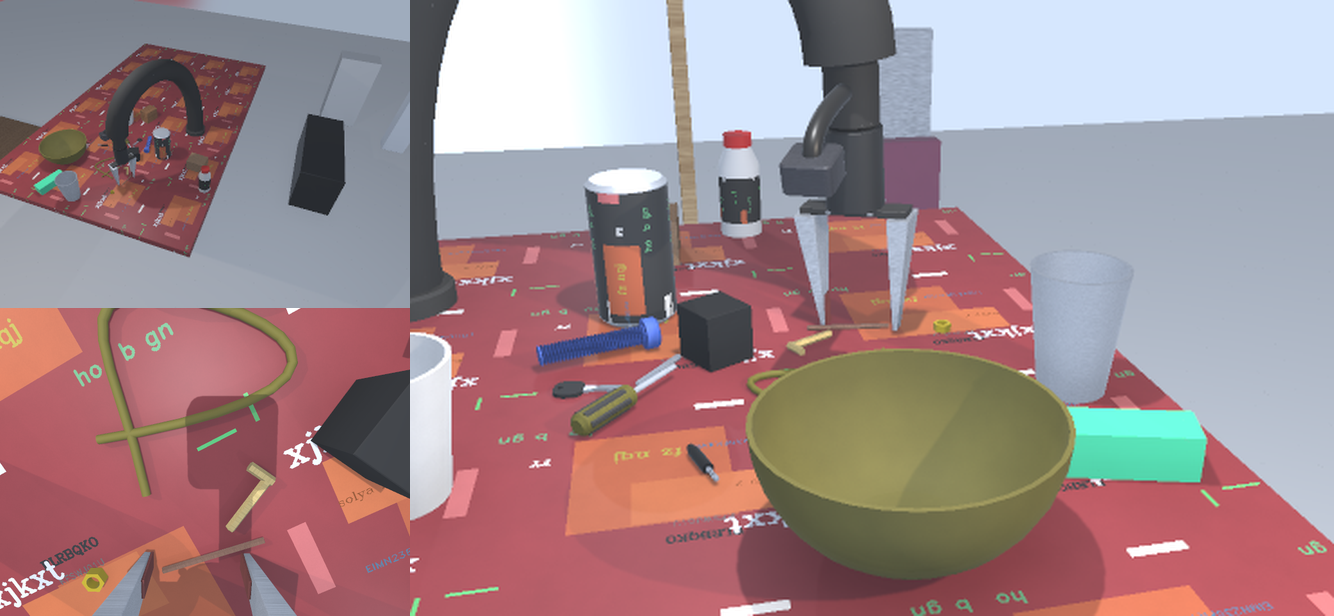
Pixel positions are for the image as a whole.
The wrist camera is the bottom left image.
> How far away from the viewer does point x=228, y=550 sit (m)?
Depth: 0.157 m.
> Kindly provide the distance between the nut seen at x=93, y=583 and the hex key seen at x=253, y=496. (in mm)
They're about 120 mm apart.
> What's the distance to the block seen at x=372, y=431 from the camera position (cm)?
The camera is 10.0 cm from the block seen at x=372, y=431.
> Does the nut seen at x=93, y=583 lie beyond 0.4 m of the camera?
no
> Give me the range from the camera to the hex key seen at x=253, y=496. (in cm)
I'd say 14.8 cm.
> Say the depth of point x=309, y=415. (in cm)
Roughly 14.2 cm from the viewpoint.
